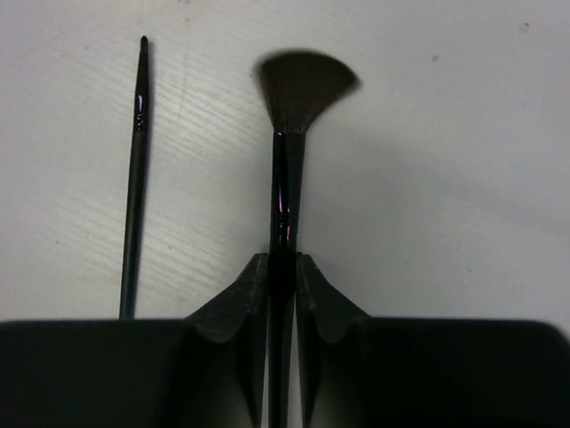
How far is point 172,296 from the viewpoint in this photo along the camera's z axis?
0.15m

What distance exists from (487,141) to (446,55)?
40mm

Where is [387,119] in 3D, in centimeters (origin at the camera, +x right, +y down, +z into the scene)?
(4.4, -3.8, 14.4)

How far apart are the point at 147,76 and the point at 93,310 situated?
10.1 cm

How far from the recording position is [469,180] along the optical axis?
0.15 meters

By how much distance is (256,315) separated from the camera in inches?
3.43

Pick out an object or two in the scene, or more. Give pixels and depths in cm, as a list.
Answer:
- thin black liner [136, 178]: 14.1 cm
- black fan brush [283, 169]: 14.2 cm

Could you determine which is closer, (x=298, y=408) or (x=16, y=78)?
(x=16, y=78)

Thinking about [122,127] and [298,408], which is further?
[298,408]

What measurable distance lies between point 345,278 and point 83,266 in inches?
4.42

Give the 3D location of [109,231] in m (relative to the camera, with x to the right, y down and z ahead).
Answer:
(-0.072, 0.008, 0.146)

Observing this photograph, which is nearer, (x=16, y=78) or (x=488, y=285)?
(x=16, y=78)

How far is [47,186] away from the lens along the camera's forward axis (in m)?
0.14

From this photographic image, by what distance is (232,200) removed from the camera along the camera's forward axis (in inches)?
5.76

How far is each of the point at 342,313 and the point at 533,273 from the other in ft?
0.41

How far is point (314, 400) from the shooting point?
61mm

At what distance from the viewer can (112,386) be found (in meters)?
0.03

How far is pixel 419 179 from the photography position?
0.15m
